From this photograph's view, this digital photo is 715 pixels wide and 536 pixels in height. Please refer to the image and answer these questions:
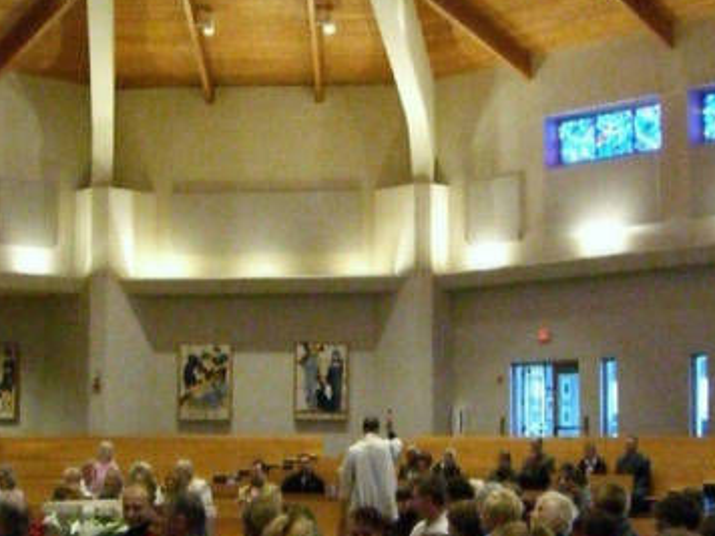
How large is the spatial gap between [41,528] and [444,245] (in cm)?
1330

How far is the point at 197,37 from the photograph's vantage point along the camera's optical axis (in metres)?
19.3

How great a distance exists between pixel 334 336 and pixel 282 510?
603 inches

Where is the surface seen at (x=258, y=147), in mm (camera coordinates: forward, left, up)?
(20953, 1627, 1966)

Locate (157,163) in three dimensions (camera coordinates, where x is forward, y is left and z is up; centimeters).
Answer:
(2094, 327, 170)

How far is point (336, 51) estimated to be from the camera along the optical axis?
1982cm

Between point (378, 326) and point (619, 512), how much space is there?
14.6m

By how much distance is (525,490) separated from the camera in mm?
12512

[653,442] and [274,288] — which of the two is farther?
[274,288]

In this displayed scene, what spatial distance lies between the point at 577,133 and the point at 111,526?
13.0 meters

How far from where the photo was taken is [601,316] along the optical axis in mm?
18027

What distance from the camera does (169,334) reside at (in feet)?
67.4

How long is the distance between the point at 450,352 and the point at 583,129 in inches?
156

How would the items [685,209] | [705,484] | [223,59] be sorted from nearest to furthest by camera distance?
[705,484]
[685,209]
[223,59]

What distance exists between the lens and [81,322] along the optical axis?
66.1 feet

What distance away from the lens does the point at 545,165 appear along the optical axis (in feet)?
61.8

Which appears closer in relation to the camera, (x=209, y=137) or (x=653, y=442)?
(x=653, y=442)

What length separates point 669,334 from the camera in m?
17.2

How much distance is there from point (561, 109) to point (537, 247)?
6.71 ft

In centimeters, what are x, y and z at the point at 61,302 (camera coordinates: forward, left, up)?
(2063, 481, -56)

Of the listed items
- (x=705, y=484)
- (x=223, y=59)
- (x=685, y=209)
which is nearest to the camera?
(x=705, y=484)

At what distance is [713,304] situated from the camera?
54.7 feet

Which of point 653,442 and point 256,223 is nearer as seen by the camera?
point 653,442
